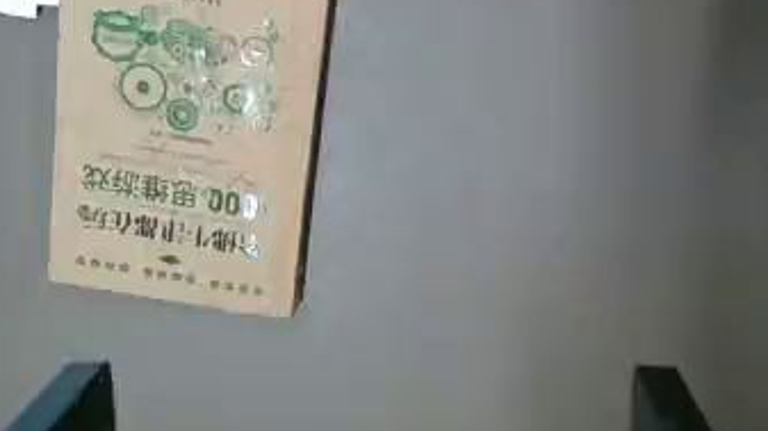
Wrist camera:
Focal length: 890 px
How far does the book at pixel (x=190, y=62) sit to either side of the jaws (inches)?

Left by 6 inches

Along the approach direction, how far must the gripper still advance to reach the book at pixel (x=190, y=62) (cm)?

41 centimetres

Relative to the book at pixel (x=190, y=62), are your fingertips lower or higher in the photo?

Lower

